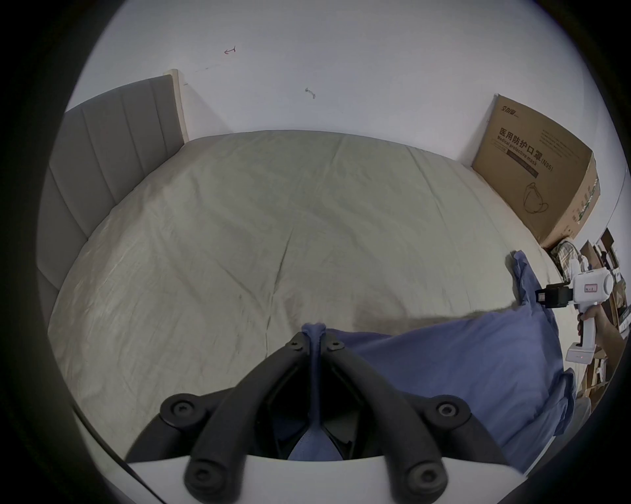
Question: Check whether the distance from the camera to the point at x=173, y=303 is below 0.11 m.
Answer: No

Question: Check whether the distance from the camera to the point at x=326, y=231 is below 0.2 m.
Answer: No

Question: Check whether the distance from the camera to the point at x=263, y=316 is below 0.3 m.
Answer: Yes

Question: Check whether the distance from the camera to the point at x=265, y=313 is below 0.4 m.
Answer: Yes

